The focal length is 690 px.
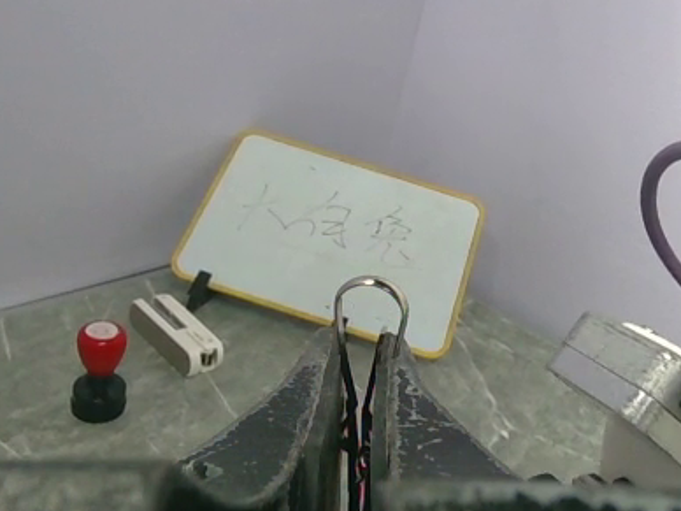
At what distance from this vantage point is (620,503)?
0.03 m

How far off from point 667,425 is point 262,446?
13.5cm

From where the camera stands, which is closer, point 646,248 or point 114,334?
point 114,334

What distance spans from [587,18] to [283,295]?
0.46 m

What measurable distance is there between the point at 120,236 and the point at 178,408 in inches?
9.56

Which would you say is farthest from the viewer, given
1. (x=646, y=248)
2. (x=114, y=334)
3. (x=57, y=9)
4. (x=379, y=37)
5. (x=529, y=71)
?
(x=379, y=37)

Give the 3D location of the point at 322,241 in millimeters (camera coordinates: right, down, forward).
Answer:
(-19, -15, 747)

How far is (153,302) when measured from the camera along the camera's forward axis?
2.182 feet

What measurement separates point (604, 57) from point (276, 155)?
0.39 m

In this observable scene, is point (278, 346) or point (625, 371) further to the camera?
point (278, 346)

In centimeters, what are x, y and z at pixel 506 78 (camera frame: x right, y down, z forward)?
(20.6, -21.9, 84.0)

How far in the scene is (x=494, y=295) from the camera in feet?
3.00

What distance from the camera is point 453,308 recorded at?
717mm

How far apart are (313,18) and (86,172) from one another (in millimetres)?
304

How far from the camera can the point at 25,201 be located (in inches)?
25.76

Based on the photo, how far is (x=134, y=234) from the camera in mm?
761

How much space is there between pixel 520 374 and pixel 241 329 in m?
0.30

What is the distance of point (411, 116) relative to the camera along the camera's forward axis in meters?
0.95

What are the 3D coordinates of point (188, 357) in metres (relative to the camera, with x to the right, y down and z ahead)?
(-0.131, 0.089, 0.609)

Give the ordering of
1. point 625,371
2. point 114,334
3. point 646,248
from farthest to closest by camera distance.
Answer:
point 646,248
point 114,334
point 625,371

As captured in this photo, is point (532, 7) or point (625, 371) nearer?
point (625, 371)

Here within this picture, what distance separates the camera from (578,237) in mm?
815

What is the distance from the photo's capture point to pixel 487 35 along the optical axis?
0.84m
